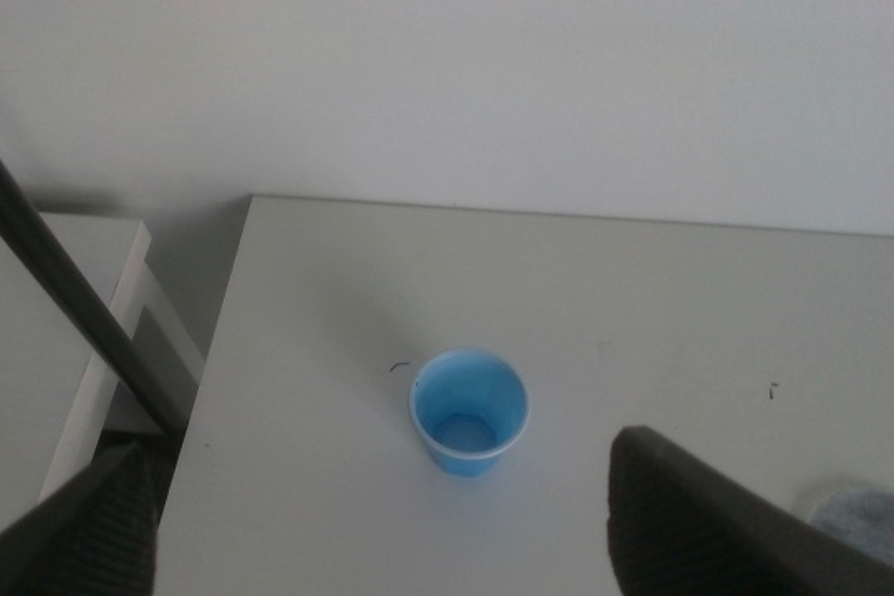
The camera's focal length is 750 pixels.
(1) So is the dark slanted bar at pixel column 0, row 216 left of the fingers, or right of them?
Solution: Left
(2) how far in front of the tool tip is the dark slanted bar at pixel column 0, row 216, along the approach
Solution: About 214 mm
